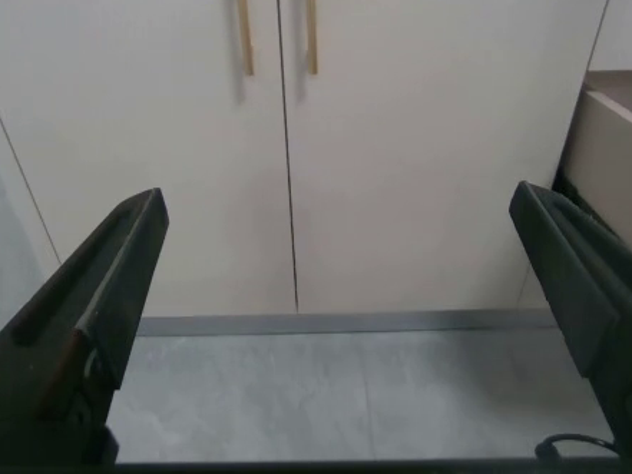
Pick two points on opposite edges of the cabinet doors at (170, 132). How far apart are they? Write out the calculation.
Real span: about 37.6 cm
Edges: (11, 142), (284, 126)
Span in the image = sqrt((284 - 11)^2 + (142 - 126)^2) = 273 px
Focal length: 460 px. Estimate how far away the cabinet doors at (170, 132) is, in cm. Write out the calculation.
Distance = focal length * real span / span in the image = 460 * 37.6 / 273 = 63.4 cm
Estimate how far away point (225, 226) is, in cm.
71.8
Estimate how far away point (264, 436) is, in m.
0.767
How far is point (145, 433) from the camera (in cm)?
77.4
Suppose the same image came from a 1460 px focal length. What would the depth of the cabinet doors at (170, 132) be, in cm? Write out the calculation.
Distance = focal length * real span / span in the image = 1460 * 37.6 / 273 = 201.1 cm
